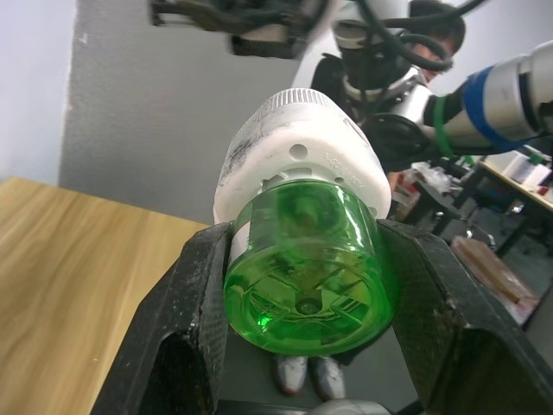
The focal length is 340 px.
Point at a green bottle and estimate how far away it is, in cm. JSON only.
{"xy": [312, 285], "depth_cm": 7.8}
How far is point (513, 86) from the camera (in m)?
0.257
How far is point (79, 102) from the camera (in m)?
0.655
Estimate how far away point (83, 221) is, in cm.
45.9
